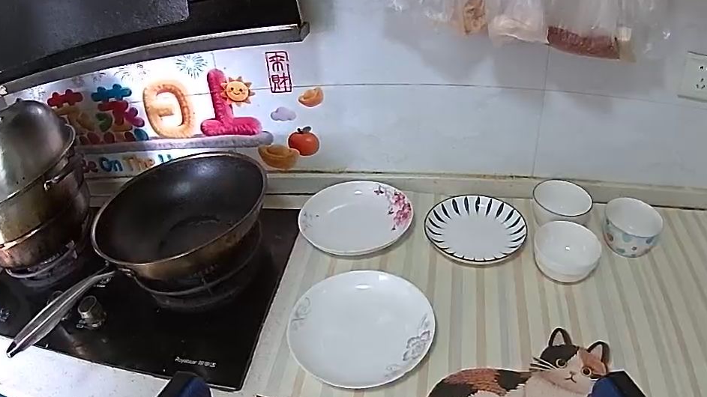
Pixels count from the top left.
[request] So between the pink-flowered plate at (356, 217) and the dotted bowl at (633, 227), which one is the smaller item in reality?
A: the pink-flowered plate
B: the dotted bowl
[reply] B
[request] Without touching the camera, which way should the dotted bowl at (633, 227) be moved sideways so that it's centred horizontally in the frame?
A: left
B: right
[reply] A
[request] Which way must the pink-flowered plate at (356, 217) move to reach the steel pot at (19, 180), left or right?
A: right
B: left
[reply] B
[request] In image coordinates, is the pink-flowered plate at (356, 217) located right or left of the black wok?
A: right
B: left
[reply] A
